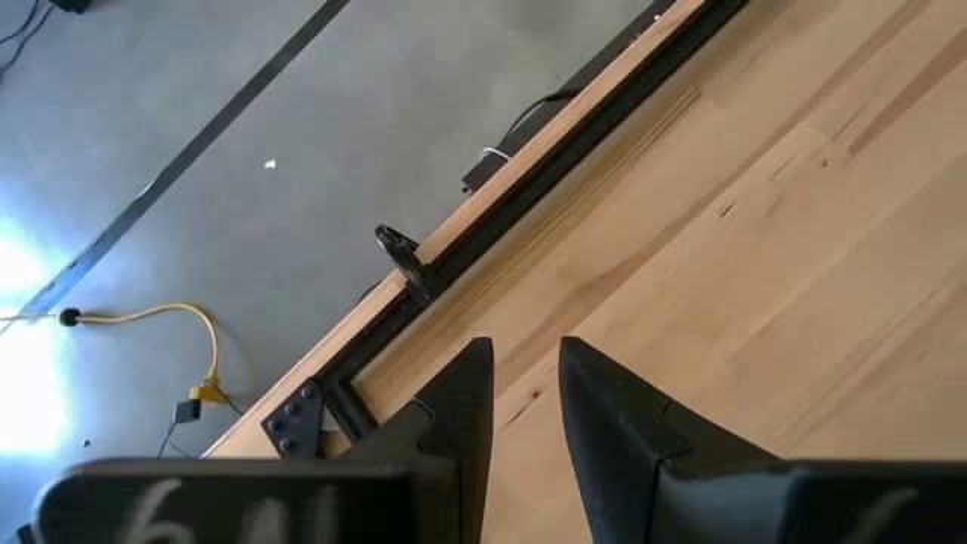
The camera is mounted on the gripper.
Hey, is the black frame rail at pixel (x=293, y=422) within 800 mm of your fingertips right now? yes
